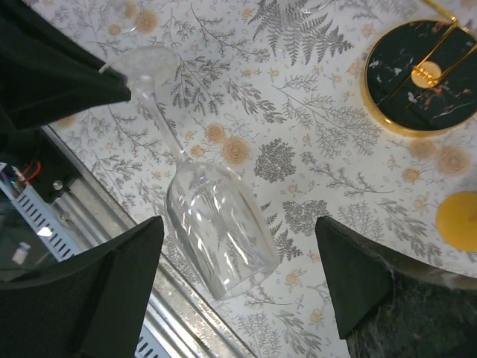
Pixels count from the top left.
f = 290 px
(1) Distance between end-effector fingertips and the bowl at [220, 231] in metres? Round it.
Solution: 0.05 m
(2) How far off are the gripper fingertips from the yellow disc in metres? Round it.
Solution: 0.35 m
